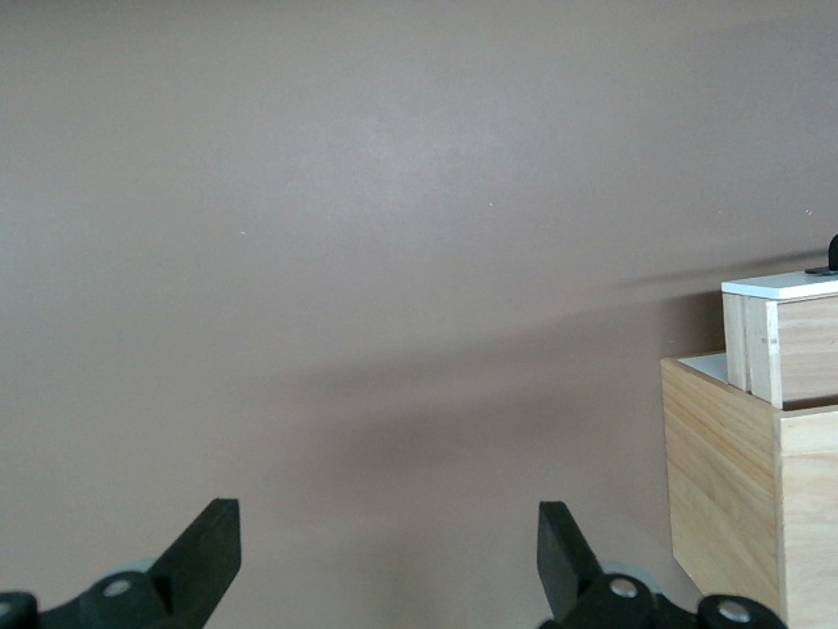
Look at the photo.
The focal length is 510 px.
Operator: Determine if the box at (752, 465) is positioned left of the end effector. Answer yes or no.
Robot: no
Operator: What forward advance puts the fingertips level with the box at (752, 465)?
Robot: Along where the gripper points, the separation between its tips and the box at (752, 465) is 25.9 centimeters.
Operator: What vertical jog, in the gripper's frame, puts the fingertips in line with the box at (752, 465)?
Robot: The up/down move of the end effector in its own frame that lines it up with the box at (752, 465) is 8.5 centimeters down.
